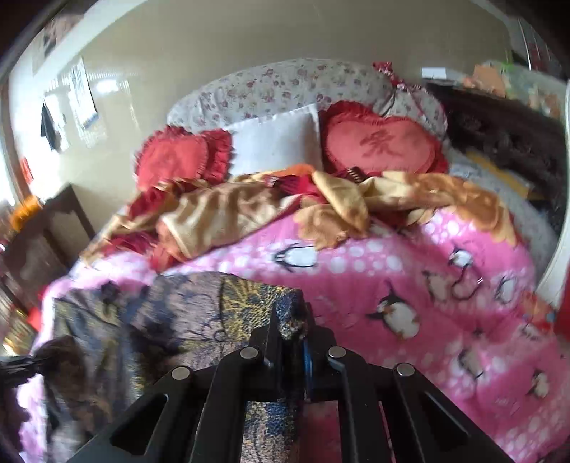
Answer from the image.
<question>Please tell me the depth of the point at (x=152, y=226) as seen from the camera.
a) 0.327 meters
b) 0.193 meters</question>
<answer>a</answer>
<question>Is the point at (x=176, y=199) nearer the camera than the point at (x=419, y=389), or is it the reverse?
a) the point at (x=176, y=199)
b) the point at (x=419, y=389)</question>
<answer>b</answer>
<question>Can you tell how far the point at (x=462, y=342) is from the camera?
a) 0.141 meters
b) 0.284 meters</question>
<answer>a</answer>
